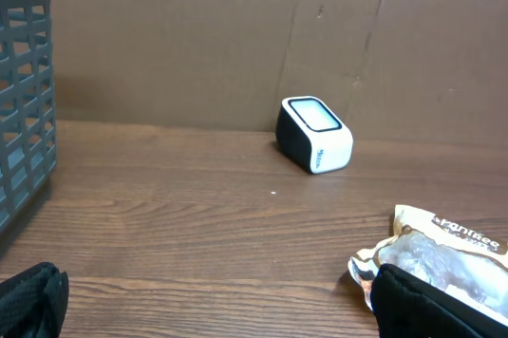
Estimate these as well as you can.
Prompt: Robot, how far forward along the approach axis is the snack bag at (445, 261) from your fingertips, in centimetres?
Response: It's 16.3 centimetres.

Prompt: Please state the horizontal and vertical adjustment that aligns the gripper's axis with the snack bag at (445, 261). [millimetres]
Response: You'd move 235 millimetres to the right and 141 millimetres down.

